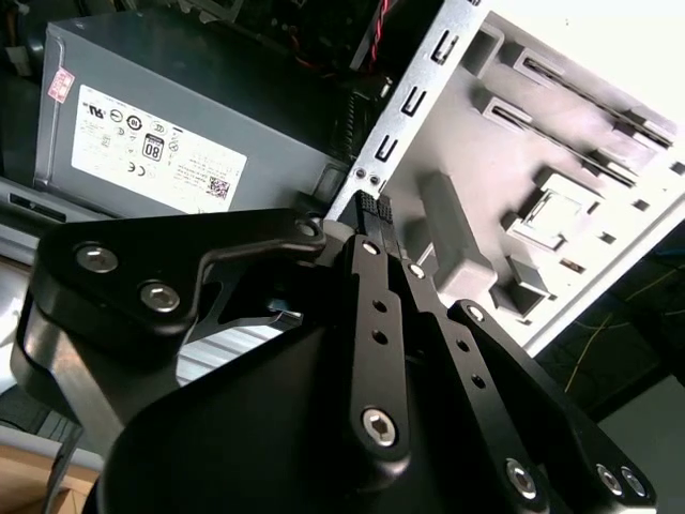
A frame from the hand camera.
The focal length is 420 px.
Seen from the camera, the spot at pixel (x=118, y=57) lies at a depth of 0.178 m.
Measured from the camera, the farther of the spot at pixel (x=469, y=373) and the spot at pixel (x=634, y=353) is the spot at pixel (x=634, y=353).
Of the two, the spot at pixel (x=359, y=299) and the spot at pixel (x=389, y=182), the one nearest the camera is the spot at pixel (x=359, y=299).
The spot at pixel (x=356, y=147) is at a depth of 0.223 m.
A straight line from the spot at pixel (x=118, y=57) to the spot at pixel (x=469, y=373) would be 0.186 m long.
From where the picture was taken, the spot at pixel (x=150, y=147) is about 0.199 m away.
